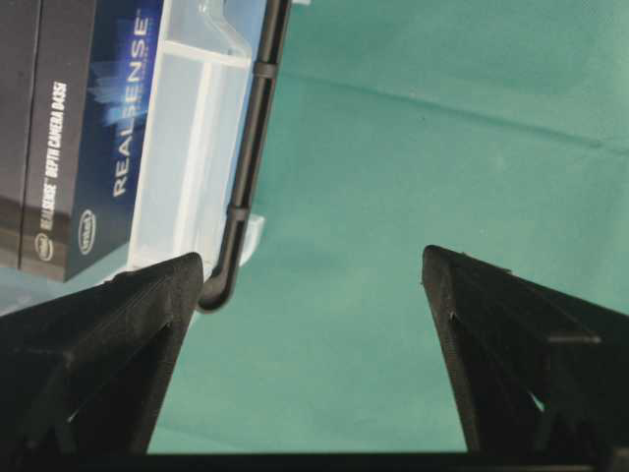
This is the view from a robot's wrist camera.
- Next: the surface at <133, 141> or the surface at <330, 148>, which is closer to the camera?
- The surface at <133, 141>.
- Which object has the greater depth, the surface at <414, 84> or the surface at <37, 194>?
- The surface at <414, 84>.
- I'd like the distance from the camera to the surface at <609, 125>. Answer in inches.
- 12.9 inches.
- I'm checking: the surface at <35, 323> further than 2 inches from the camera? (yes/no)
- Yes.
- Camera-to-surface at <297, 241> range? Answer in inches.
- 14.9 inches.
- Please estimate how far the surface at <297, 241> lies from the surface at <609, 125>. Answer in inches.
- 7.1 inches.
